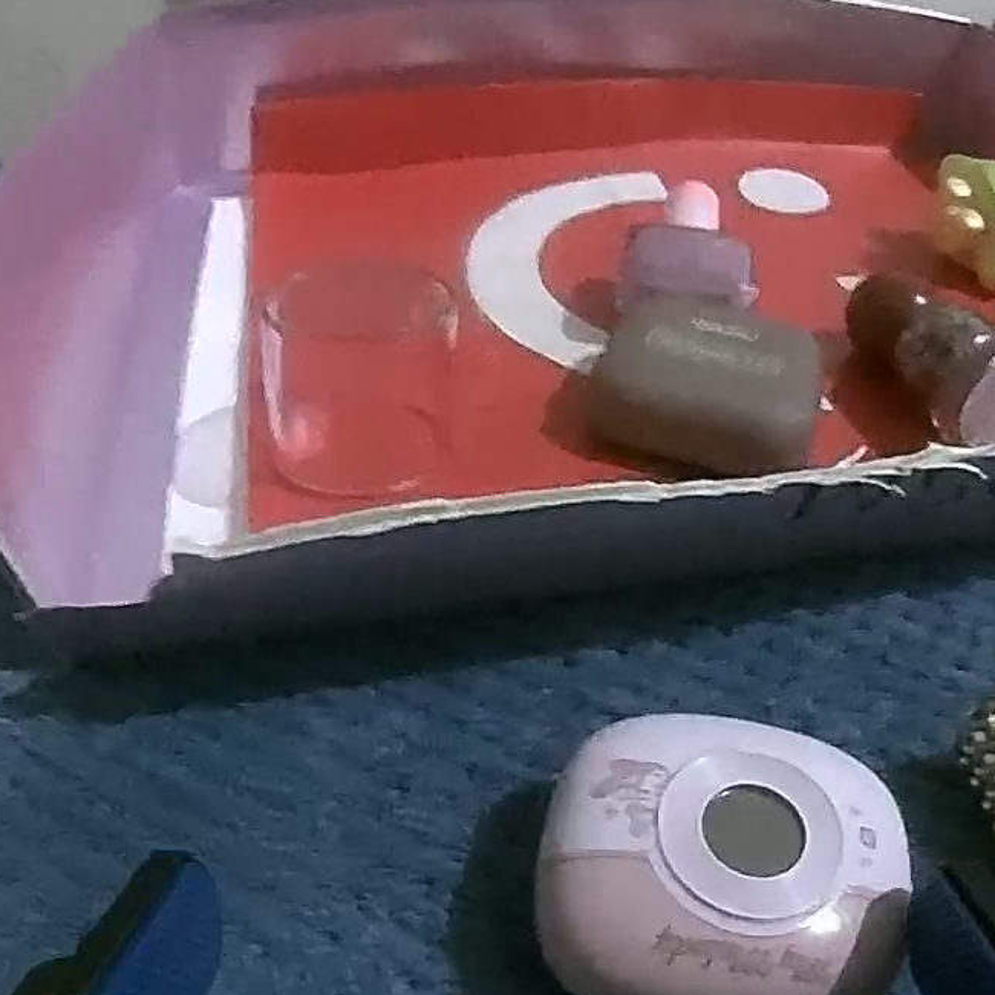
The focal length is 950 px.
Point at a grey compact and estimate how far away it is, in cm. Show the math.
Location: (706, 383)
Edge pixels: (603, 354), (816, 416)
Span in the image = √((816 - 603)² + (416 - 354)²) = 222 px
Real span ≈ 4.6 cm
Depth = focal length · real span / span in the image = 950 · 4.6 / 222 = 19.7 cm
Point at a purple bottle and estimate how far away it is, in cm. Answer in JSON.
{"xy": [691, 260], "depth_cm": 22.2}
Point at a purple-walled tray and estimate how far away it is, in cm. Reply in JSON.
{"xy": [78, 245], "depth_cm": 19.0}
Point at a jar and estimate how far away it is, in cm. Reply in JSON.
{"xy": [951, 352], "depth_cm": 19.8}
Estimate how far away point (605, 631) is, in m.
0.168
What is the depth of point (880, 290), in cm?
21.9
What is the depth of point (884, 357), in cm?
22.1
